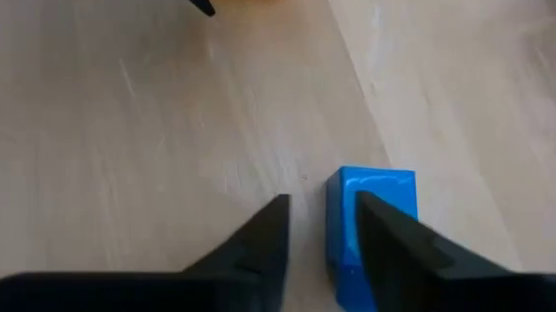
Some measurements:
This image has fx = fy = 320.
Along the viewing direction, how far away is the surface at (549, 176)? Use cm. 16.0cm
How far is the surface at (39, 103) from me, looking through this camera? Use cm. 15.8cm
Depth to the surface at (293, 290), please. Use cm. 14.1cm
Camera distance of the surface at (122, 200)? Use cm. 14.8cm
Please report the distance between the lens and the surface at (181, 202). Use cm. 14.9cm
How far is the surface at (181, 202) from the surface at (242, 172)? Use cm. 3.1cm
Give me the depth of the surface at (242, 172). Use cm. 15.4cm
